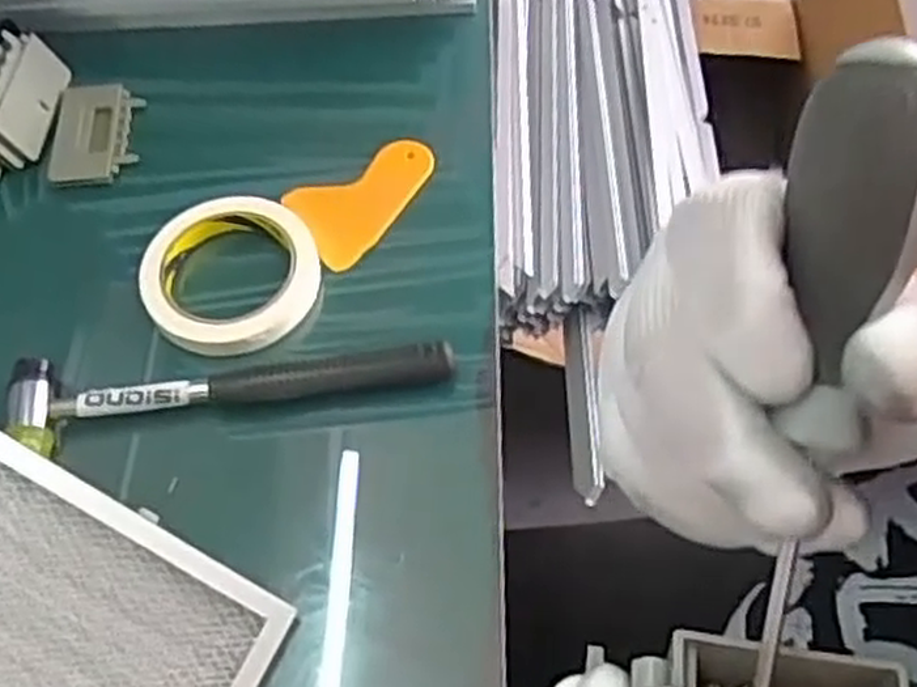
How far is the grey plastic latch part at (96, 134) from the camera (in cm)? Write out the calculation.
Opposite edges: (96, 85), (96, 184)
Physical span ~ 6.7 cm
Span in the image = 184 - 85 = 99 px
Focal length ~ 980 px
Depth = focal length * physical span / span in the image = 980 * 6.7 / 99 = 66.3 cm
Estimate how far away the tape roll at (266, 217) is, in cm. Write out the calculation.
Opposite edges: (137, 276), (322, 276)
Physical span ~ 11.0 cm
Span in the image = 322 - 137 = 185 px
Depth = focal length * physical span / span in the image = 980 * 11.0 / 185 = 58.3 cm
